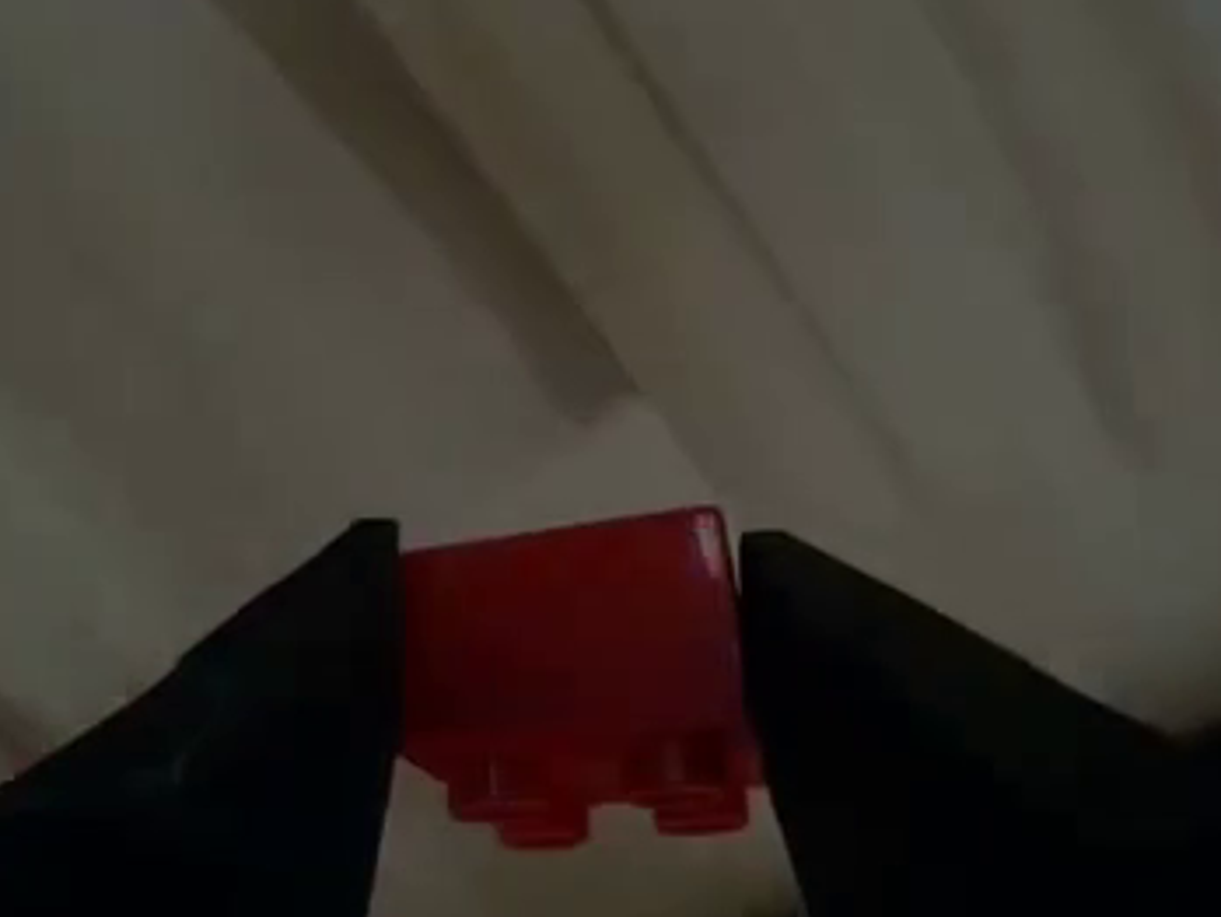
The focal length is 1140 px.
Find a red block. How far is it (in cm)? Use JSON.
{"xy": [575, 649], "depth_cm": 9.7}
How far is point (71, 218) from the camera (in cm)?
17.2
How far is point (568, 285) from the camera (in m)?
0.172
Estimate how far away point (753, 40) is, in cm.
15.6
